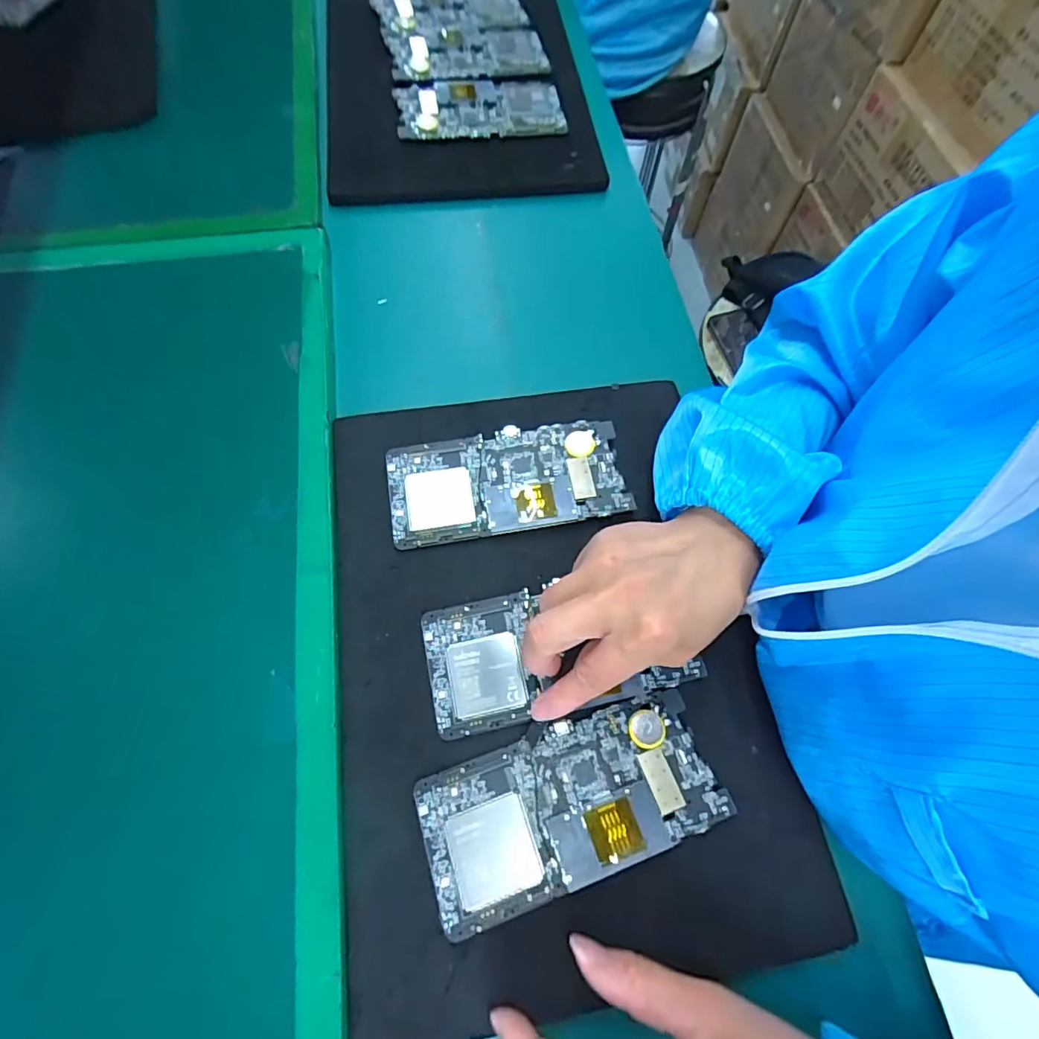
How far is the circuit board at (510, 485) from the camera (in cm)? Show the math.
Edges: (389, 499), (617, 463)
Real size ≈ 15.4 cm
Size in the image = √((617 − 389)² + (499 − 463)²) = 231 px
Focal length ≈ 510 px
Depth = focal length × real size / size in the image = 510 × 15.4 / 231 = 34.0 cm
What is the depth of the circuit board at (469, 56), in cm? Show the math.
Edges: (391, 61), (546, 54)
Real size ≈ 15.5 cm
Size in the image = √((546 − 391)² + (61 − 54)²) = 155 px
Depth = focal length × real size / size in the image = 510 × 15.5 / 155 = 51.0 cm
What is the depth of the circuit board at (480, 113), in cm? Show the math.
Edges: (398, 113), (562, 109)
Real size ≈ 15.4 cm
Size in the image = √((562 − 398)² + (113 − 109)²) = 164 px
Depth = focal length × real size / size in the image = 510 × 15.4 / 164 = 47.9 cm
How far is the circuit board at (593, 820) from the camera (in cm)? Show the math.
Edges: (427, 866), (696, 746)
Real size ≈ 15.6 cm
Size in the image = √((696 − 427)² + (866 − 746)²) = 295 px
Depth = focal length × real size / size in the image = 510 × 15.6 / 295 = 27.0 cm
